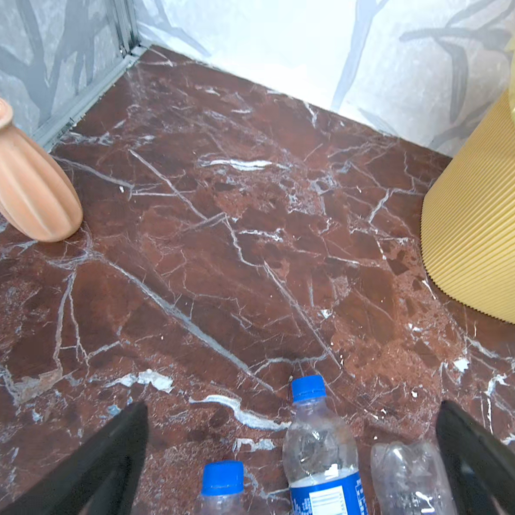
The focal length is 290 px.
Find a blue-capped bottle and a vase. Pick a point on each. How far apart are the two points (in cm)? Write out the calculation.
Blue-capped bottle: at (320, 445), depth ≈ 22.5 cm
Vase: at (28, 187), depth ≈ 24.2 cm
Difference in the image plane ≈ 30.6 cm
Depth difference = 24.2 - 22.5 = 1.7 cm
Straight-line distance = sqrt(difference in the image plane^2 + depth difference^2) = sqrt(30.6^2 + 1.7^2) = 30.6 cm
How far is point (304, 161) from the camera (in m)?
0.45
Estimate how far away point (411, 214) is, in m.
0.45
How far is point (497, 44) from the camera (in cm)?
43.3
